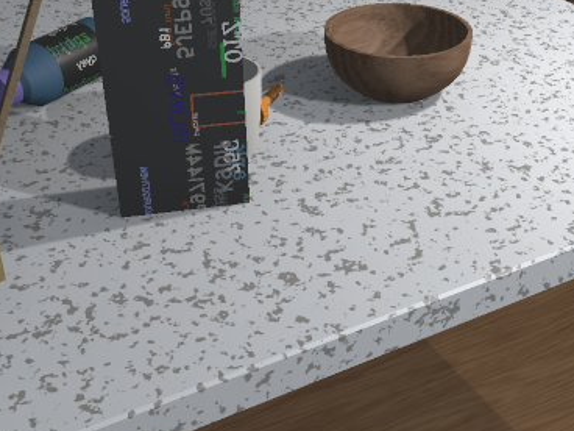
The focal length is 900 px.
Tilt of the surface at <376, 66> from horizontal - 86°
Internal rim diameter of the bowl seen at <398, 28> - 5 in
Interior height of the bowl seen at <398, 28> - 2 in
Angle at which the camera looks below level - 33°
